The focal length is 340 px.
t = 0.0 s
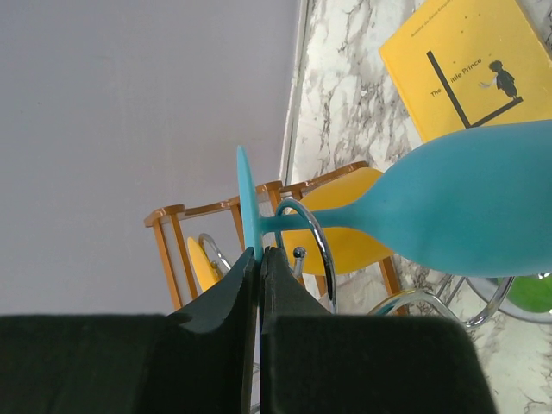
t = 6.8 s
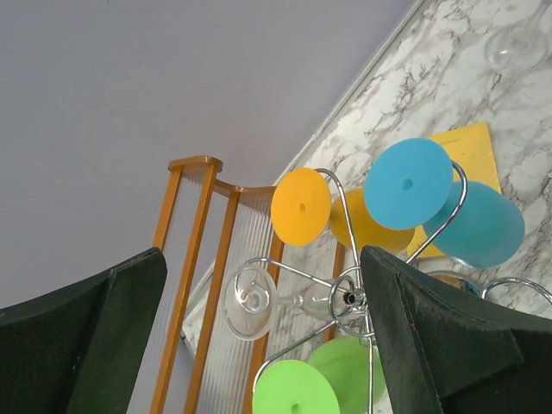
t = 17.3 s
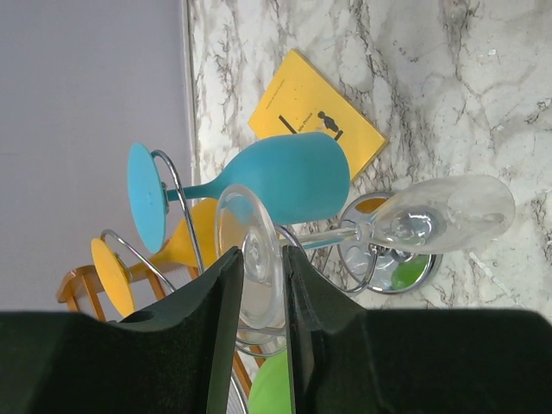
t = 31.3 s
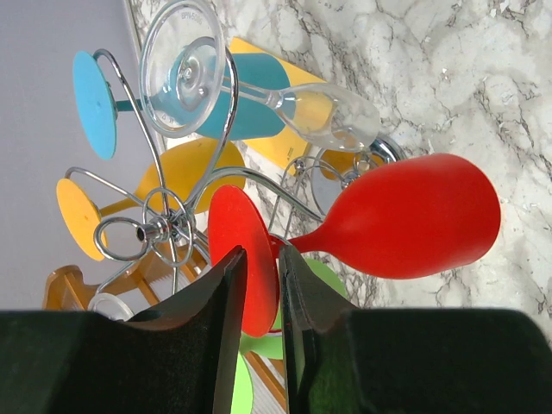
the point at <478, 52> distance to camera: 37.5 cm
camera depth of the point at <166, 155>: 35.5 cm
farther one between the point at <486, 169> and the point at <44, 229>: the point at <44, 229>
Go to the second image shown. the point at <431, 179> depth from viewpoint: 25.1 cm
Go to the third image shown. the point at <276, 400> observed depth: 27.3 cm
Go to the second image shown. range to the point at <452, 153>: 56.9 cm
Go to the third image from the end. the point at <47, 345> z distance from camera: 7.2 cm
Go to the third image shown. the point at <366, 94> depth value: 46.6 cm
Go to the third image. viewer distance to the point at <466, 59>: 38.4 cm
